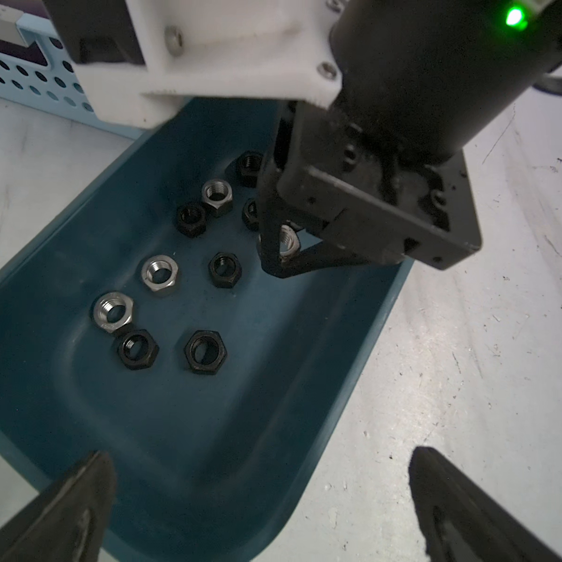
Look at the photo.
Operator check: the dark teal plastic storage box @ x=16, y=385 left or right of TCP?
Left

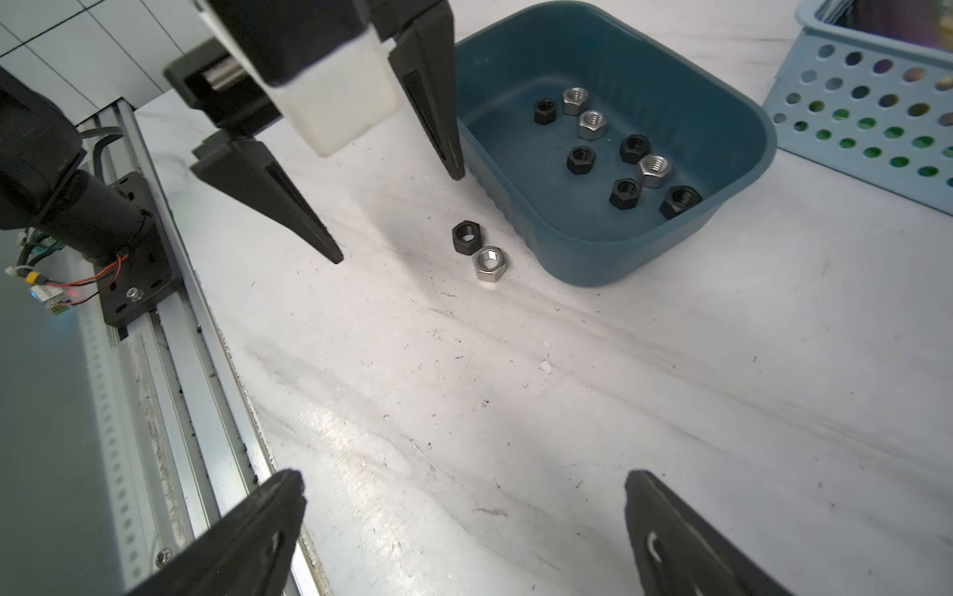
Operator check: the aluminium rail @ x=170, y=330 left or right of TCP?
Left

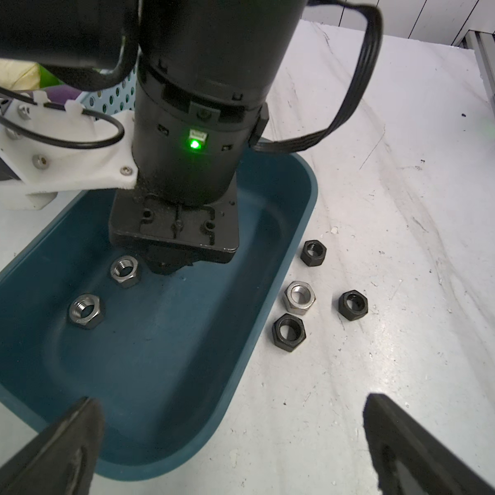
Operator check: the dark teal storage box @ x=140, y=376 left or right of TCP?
Left

